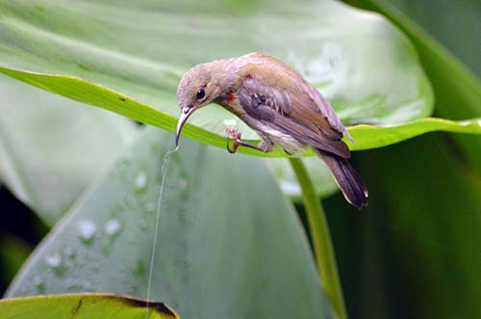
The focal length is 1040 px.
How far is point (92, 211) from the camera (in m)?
0.476
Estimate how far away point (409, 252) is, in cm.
64.1
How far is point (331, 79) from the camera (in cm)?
50.5
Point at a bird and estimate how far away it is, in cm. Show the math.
Position in the image: (273, 113)
Edges: (194, 66), (367, 192)
Size in the image = sqrt((367 - 194)**2 + (192 - 66)**2) = 214 px
True size ~ 9.0 cm
Depth = focal length * true size / size in the image = 1040 * 9.0 / 214 = 43.7 cm
